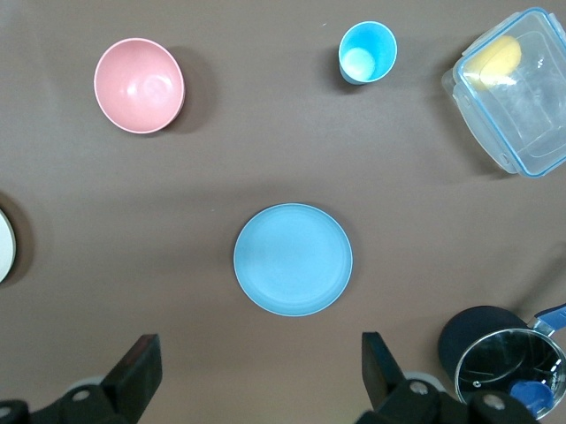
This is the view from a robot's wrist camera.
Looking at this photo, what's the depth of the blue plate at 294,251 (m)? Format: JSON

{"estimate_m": 0.595}

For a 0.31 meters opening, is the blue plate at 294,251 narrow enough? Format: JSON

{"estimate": true}

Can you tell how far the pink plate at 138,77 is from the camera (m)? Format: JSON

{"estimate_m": 0.536}

